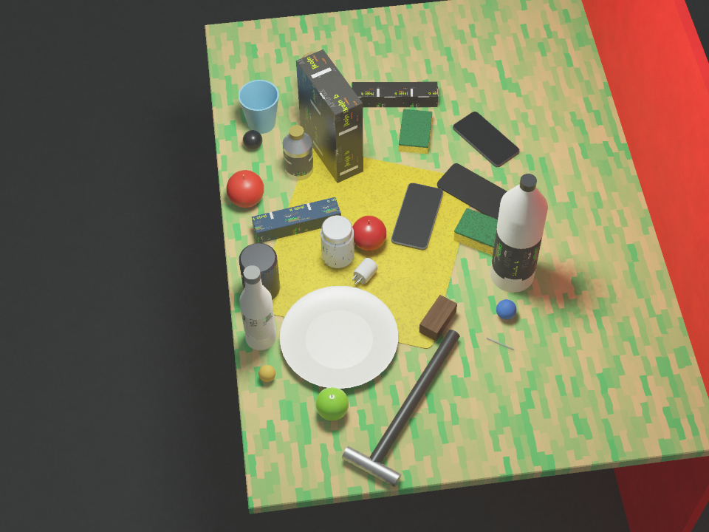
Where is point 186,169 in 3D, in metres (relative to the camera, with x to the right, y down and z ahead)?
(-0.489, -0.280, 3.684)

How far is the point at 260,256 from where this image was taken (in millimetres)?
2435

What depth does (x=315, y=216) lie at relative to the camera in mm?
2575

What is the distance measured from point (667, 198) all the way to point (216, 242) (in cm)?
145.1

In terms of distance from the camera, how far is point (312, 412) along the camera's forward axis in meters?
2.38

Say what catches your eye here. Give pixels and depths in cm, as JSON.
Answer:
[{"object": "ball", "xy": [266, 373], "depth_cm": 238.9}, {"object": "phone", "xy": [486, 139], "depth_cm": 272.3}]

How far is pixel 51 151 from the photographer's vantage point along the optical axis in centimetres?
372.5

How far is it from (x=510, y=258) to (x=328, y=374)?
0.41m

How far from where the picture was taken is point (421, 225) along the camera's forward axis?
8.518 feet

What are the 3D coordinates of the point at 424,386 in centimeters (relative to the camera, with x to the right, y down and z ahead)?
(13.1, 22.7, 237.9)

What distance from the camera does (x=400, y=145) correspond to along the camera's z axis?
8.843ft

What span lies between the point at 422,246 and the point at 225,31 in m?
0.75

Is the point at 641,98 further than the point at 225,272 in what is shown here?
No

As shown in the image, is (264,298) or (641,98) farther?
(641,98)

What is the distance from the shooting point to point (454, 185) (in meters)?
2.65

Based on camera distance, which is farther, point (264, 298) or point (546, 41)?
point (546, 41)

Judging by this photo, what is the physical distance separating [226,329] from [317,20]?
90.5cm

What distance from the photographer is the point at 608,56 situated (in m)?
2.79
